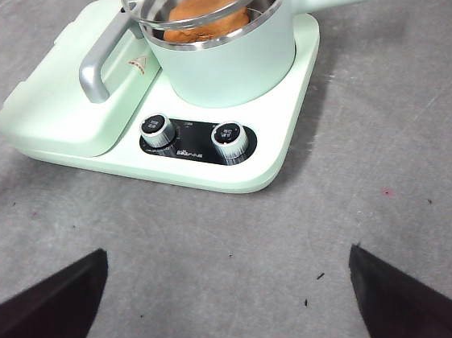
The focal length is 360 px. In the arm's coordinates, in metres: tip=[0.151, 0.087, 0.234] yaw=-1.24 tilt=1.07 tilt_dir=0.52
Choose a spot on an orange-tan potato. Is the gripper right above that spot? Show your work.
Orange-tan potato: at (204, 6)
Where the gripper would land: below the image
Gap right in the image ≈ -0.045 m
Gap up in the image ≈ 0.297 m
Image right, in the arm's axes = (cos(yaw), sin(yaw)) = (cos(-1.24), sin(-1.24)) = (0.325, -0.946)
Image up, in the arm's axes = (-sin(yaw), cos(yaw)) = (0.946, 0.325)
Move = gap right × image right + gap up × image up = -0.045 × (0.325, -0.946) + 0.297 × (0.946, 0.325) = (0.266, 0.139) m
Goal = tip + move = (0.151, 0.087) + (0.266, 0.139) = (0.417, 0.226) m
Length of the move = √(0.266² + 0.139²) = 0.300 m
Lined up (within 0.02 m)? 0.300 ≥ 0.02, so no
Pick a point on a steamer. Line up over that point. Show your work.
Steamer: at (230, 61)
Where the gripper would land: below the image
Gap right in the image ≈ -0.029 m
Gap up in the image ≈ 0.244 m
Image right, in the arm's axes = (cos(yaw), sin(yaw)) = (cos(-1.24), sin(-1.24)) = (0.325, -0.946)
Image up, in the arm's axes = (-sin(yaw), cos(yaw)) = (0.946, 0.325)
Move = gap right × image right + gap up × image up = -0.029 × (0.325, -0.946) + 0.244 × (0.946, 0.325) = (0.221, 0.107) m
Goal = tip + move = (0.151, 0.087) + (0.221, 0.107) = (0.372, 0.194) m
Length of the move = √(0.221² + 0.107²) = 0.246 m
Lined up already (within 0.02 m)? 0.246 ≥ 0.02, so no
